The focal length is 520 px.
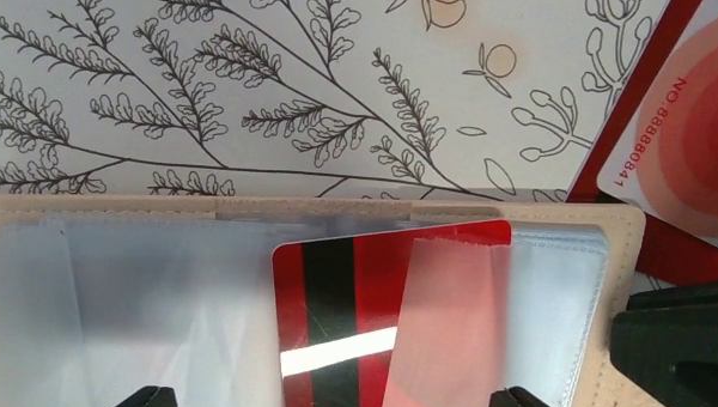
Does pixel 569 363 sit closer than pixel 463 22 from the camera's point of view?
No

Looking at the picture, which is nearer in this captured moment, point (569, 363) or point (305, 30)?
point (305, 30)

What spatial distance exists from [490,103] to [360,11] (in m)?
0.04

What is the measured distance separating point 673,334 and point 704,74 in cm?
5.9

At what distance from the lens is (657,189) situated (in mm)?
128

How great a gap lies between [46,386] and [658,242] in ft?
0.51

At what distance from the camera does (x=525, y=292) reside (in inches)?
5.11

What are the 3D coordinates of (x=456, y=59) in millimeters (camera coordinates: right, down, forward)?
(21, -31, 114)

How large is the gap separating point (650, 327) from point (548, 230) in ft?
0.10

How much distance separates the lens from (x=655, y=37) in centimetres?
11.9

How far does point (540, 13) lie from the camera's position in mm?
114

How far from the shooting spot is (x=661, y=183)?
12.8 cm

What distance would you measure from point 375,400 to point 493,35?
0.09 meters

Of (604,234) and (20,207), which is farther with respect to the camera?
(604,234)

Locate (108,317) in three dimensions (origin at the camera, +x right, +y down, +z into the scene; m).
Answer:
(-0.058, 0.026, 0.115)

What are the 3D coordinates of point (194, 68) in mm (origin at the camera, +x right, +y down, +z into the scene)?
(-34, -28, 105)

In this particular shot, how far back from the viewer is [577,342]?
138 mm

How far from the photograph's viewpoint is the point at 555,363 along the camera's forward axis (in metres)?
0.14

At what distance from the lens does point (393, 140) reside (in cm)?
11.6

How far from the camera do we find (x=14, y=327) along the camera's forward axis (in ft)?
0.37
